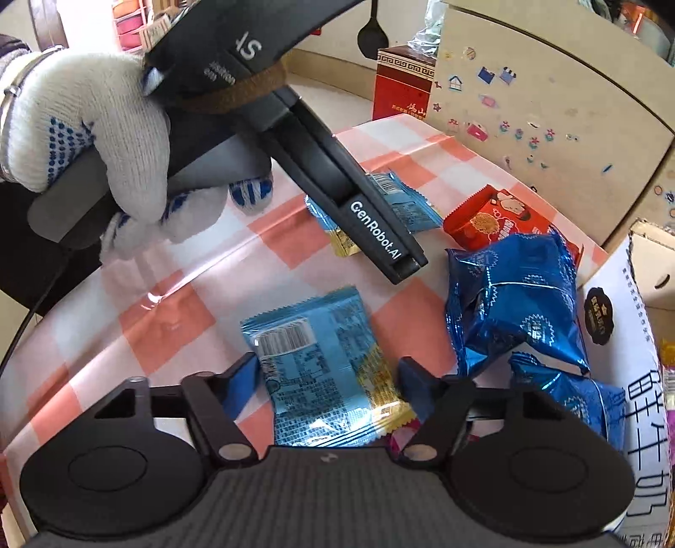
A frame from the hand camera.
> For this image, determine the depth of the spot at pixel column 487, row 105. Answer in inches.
10.5 inches
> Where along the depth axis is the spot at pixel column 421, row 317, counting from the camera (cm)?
17.9 centimetres
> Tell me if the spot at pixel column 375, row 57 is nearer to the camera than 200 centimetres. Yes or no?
Yes
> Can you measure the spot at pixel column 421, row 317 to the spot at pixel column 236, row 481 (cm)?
15.0 centimetres
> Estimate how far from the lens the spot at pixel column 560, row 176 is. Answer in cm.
24.4 centimetres
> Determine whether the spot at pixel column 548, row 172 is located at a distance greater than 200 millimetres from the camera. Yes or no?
Yes
